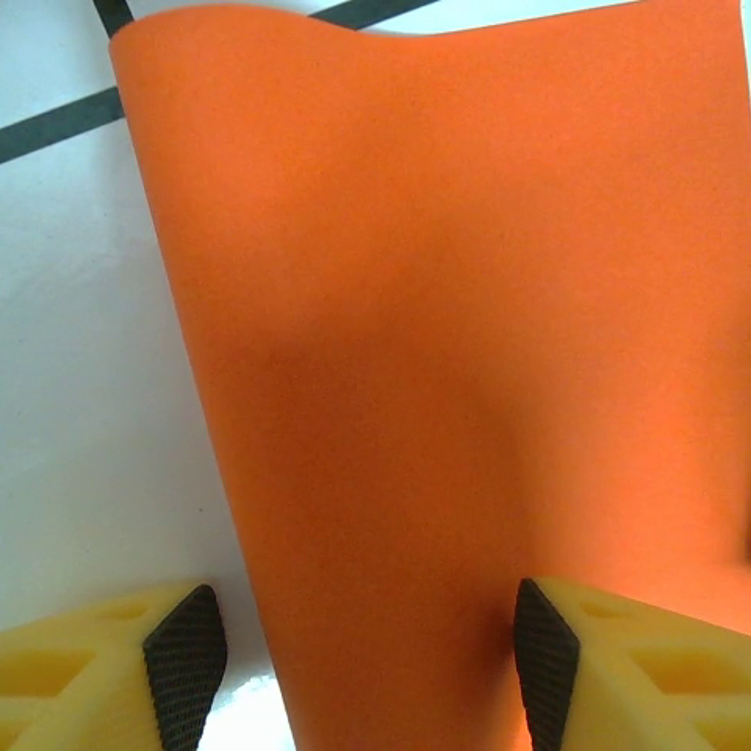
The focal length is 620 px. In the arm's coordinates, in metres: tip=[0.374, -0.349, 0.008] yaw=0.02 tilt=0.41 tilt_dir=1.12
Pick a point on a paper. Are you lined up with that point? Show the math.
Paper: at (482, 344)
Going straight down, the gripper lands at: (363, 604)
Offset right in the picture ~ 0.018 m
Offset up in the picture ~ 0.039 m
Picture right, in the arm's axes = (cos(yaw), sin(yaw)) = (cos(0.02), sin(0.02)) = (1.000, 0.020)
Picture up, in the arm's axes = (-sin(yaw), cos(yaw)) = (-0.020, 1.000)
Move = offset right * picture right + offset up * picture up = 0.018 * (1.000, 0.020) + 0.039 * (-0.020, 1.000) = (0.017, 0.039) m
Goal = tip + move = (0.374, -0.349) + (0.017, 0.039) = (0.391, -0.310) m
Distance to move = sqrt(0.017**2 + 0.039**2) = 0.043 m
Lined up (within 0.02 m)? 0.043 >= 0.02, so no
